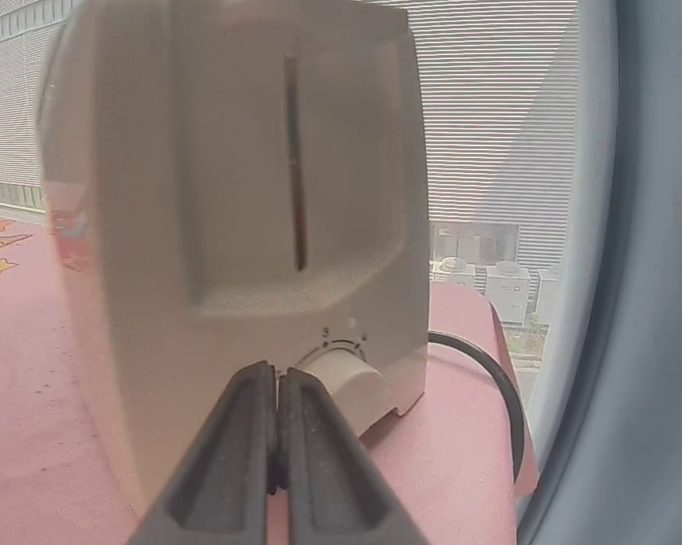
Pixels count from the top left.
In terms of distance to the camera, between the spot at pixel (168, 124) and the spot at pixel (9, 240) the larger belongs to the spot at pixel (9, 240).
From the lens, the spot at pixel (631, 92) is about 30.6 cm away.
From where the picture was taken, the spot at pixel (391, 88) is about 12.1 cm away.
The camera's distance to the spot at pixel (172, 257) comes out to 8.9 cm.
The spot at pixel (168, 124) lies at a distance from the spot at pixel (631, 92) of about 39.6 cm.
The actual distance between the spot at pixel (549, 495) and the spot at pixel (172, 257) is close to 60.1 cm.
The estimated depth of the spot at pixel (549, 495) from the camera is 50.4 cm.
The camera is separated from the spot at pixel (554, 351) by 44.5 cm.
